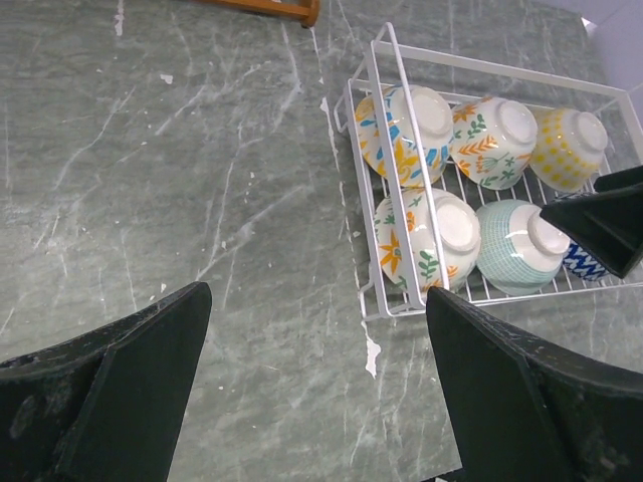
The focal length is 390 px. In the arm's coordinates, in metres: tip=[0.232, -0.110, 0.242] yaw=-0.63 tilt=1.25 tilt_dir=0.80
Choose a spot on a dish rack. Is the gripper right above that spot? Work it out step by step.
Dish rack: pixel (557, 288)
Going straight down, the gripper lands at: (228, 346)
Error right in the picture ≈ 0.387 m
Error up in the picture ≈ 0.079 m
Picture right, in the arm's axes = (cos(yaw), sin(yaw)) = (cos(-0.63), sin(-0.63)) = (0.808, -0.589)
Picture up, in the arm's axes = (-sin(yaw), cos(yaw)) = (0.589, 0.808)
Move = error right × picture right + error up × picture up = 0.387 × (0.808, -0.589) + 0.079 × (0.589, 0.808) = (0.359, -0.164) m
Goal = tip + move = (0.232, -0.110) + (0.359, -0.164) = (0.591, -0.274) m
Distance to move = √(0.359² + (-0.164)²) = 0.395 m
Lined up (within 0.02 m)? 0.395 ≥ 0.02, so no
